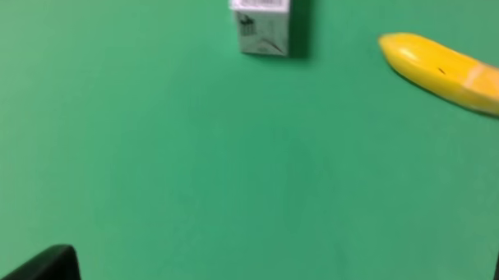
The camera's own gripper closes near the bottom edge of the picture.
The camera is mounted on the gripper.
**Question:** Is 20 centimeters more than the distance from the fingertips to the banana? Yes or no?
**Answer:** No

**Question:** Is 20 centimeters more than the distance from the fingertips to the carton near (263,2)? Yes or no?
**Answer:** No

